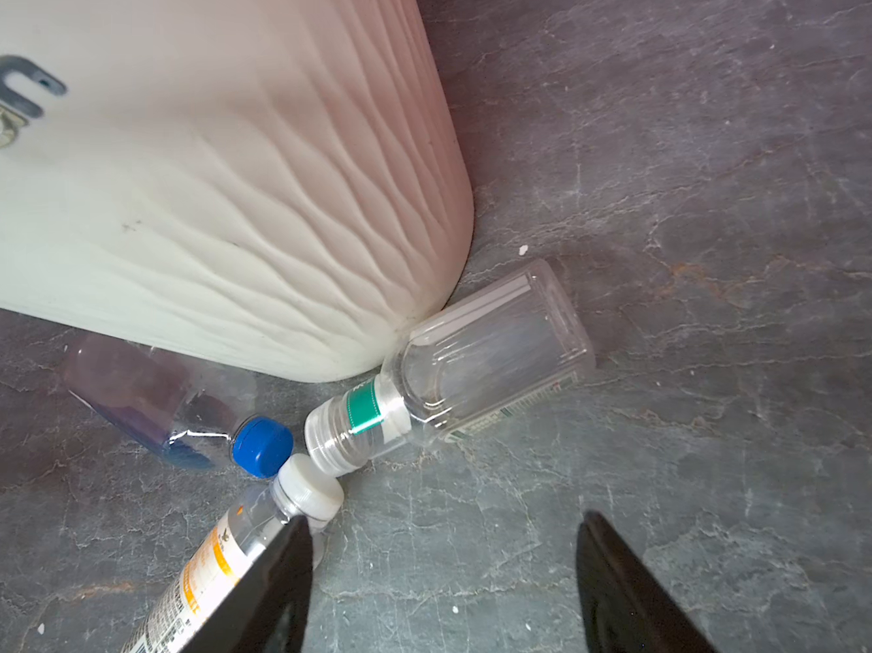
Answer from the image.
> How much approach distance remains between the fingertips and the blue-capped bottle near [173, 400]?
5.9in
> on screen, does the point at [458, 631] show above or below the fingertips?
below
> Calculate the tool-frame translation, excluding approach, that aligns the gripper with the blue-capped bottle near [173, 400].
6.2in to the left; 3.5in down
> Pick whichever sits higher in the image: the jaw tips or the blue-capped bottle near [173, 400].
the blue-capped bottle near [173, 400]
